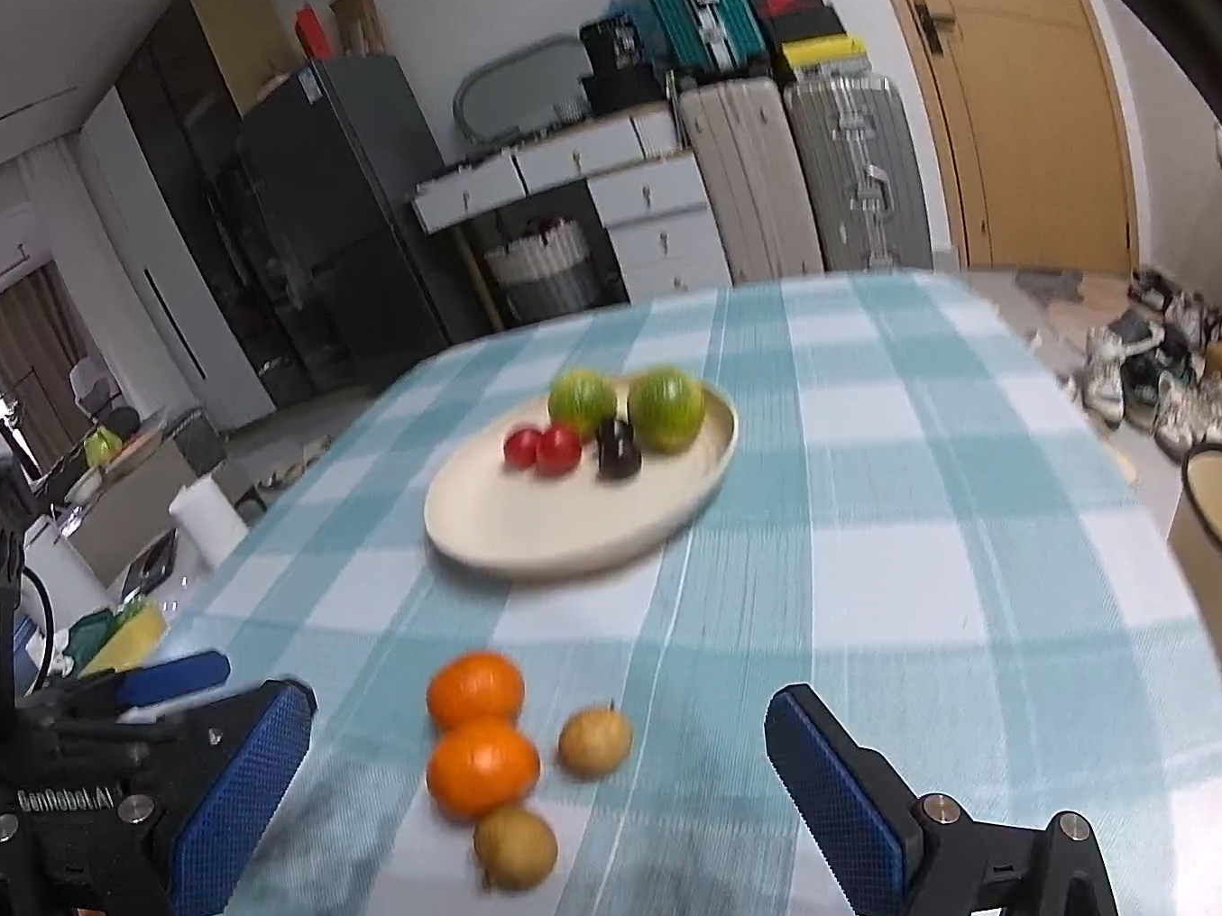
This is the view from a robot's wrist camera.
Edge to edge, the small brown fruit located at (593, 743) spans 28 millimetres.
